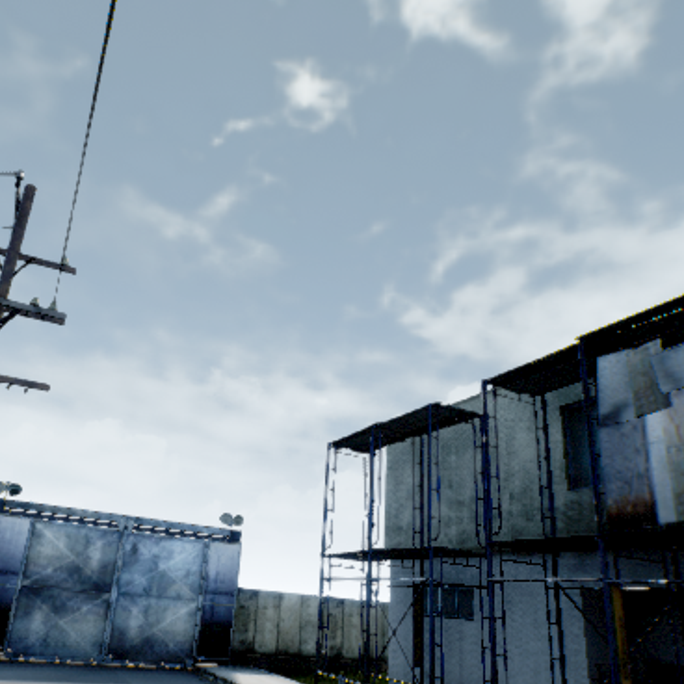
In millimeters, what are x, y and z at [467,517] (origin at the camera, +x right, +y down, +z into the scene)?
(3928, 5784, 19538)

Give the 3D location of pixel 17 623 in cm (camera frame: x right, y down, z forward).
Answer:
(-1361, 1189, 2263)

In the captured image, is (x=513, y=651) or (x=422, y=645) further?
(x=422, y=645)

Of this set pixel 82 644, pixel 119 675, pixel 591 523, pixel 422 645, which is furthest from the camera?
pixel 82 644

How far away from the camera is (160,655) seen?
25024 millimetres

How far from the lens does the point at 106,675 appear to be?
67.2ft

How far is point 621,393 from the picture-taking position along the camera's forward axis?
12.9 metres

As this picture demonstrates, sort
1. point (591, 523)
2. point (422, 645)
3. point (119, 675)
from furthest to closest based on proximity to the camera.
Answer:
point (119, 675)
point (422, 645)
point (591, 523)

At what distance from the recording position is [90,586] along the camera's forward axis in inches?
966

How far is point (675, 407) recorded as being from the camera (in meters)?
11.8

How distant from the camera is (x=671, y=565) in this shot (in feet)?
42.6

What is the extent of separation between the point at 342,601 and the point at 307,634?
262 cm

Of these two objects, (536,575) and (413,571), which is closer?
(536,575)

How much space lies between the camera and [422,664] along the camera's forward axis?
60.8ft

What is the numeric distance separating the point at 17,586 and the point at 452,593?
58.2ft

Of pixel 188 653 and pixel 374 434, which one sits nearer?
pixel 374 434

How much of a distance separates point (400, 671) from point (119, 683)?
32.3 ft

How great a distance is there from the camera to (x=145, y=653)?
24.7 m

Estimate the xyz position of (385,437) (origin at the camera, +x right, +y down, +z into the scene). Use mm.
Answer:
(1397, 3440, 20835)

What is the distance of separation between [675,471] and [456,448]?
979 cm

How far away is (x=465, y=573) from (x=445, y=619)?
5.82 feet

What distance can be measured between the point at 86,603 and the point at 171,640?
4260 mm

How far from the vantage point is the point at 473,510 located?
63.7ft
